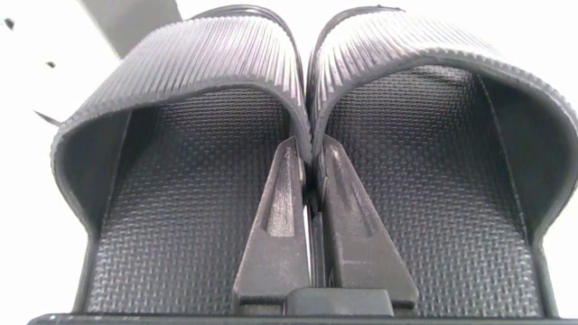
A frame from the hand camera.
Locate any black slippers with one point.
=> (x=194, y=226)
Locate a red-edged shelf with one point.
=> I can't answer that: there isn't a red-edged shelf in the photo.
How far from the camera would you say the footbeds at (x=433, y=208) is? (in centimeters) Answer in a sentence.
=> From where the picture was taken, the footbeds at (x=433, y=208) is about 14.4 centimetres away.
